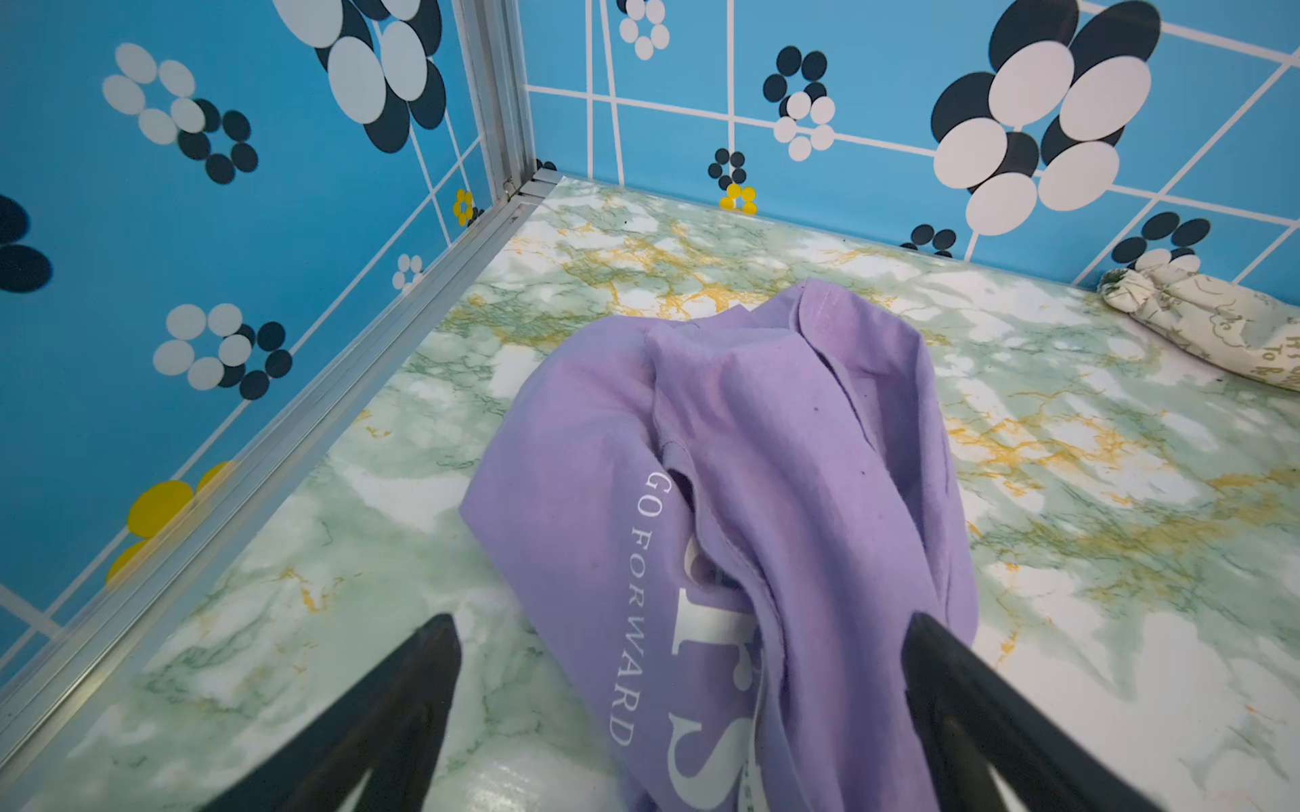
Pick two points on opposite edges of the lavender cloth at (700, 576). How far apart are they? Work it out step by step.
True size ≈ 17.7 cm
Edge pixels: (524, 609), (964, 527)
Size in pixels = √((964 − 524)² + (609 − 527)²) = 448 px
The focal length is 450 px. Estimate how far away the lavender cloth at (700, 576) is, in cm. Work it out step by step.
Distance from the camera = focal length × true size ÷ size in pixels = 450 × 17.7 ÷ 448 = 17.8 cm
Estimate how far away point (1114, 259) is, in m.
0.43
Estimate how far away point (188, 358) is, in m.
0.24
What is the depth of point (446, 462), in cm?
24.7
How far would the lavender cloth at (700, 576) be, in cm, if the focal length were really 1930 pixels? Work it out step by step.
Distance from the camera = focal length × true size ÷ size in pixels = 1930 × 17.7 ÷ 448 = 76.3 cm
